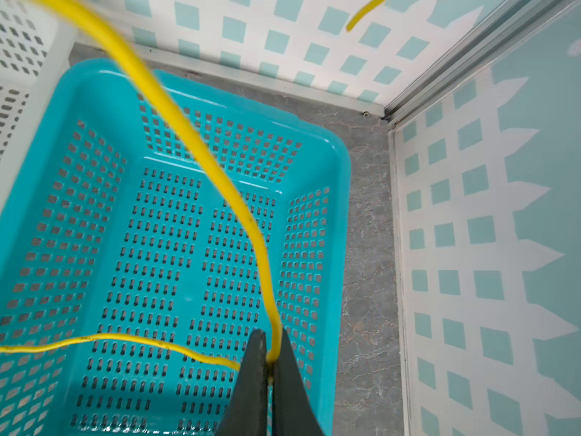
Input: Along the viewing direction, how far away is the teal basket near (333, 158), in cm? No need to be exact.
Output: 26 cm
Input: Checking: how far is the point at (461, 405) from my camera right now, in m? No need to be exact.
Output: 0.32 m
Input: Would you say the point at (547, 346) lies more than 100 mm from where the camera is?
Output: yes
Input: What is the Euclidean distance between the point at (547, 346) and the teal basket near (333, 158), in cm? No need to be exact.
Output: 26 cm
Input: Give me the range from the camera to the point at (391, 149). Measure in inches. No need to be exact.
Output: 18 in
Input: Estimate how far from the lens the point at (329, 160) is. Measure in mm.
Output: 265 mm
